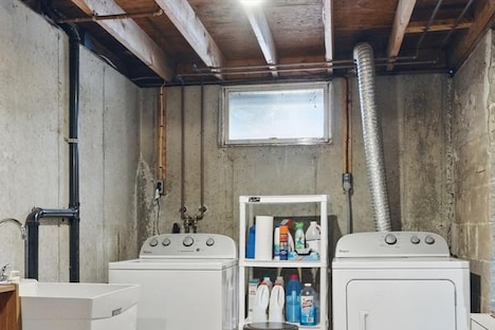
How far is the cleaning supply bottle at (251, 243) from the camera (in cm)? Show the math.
Opposite edges: (251, 225), (250, 258)
Real size ≈ 22.5 cm
Apparent size = √((251 - 250)² + (258 - 225)²) = 33 px
Focal length ≈ 540 px
Distance = focal length · real size / apparent size = 540 · 22.5 / 33 = 368.2 cm
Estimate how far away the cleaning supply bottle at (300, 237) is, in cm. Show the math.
Opposite edges: (299, 221), (300, 252)
Real size ≈ 20.7 cm
Apparent size = √((300 - 299)² + (252 - 221)²) = 31 px
Distance = focal length · real size / apparent size = 540 · 20.7 / 31 = 360.6 cm
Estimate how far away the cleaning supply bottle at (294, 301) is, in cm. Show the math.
Opposite edges: (293, 272), (293, 323)
Real size ≈ 33.3 cm
Apparent size = 323 - 272 = 51 px
Distance = focal length · real size / apparent size = 540 · 33.3 / 51 = 352.6 cm
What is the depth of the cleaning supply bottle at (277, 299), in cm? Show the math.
Opposite edges: (277, 276), (276, 322)
Real size ≈ 30.2 cm
Apparent size = √((277 - 276)² + (322 - 276)²) = 46 px
Distance = focal length · real size / apparent size = 540 · 30.2 / 46 = 354.5 cm
